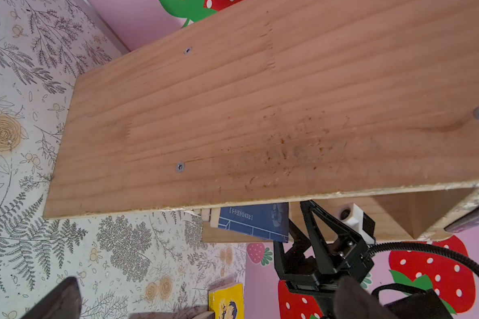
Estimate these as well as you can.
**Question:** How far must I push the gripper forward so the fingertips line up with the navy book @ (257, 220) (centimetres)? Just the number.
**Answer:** 17

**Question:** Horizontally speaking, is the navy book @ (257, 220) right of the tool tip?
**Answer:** yes

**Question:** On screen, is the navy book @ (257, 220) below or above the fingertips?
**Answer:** above

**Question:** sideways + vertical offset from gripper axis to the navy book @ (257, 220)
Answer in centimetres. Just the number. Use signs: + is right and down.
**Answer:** (5, 14)

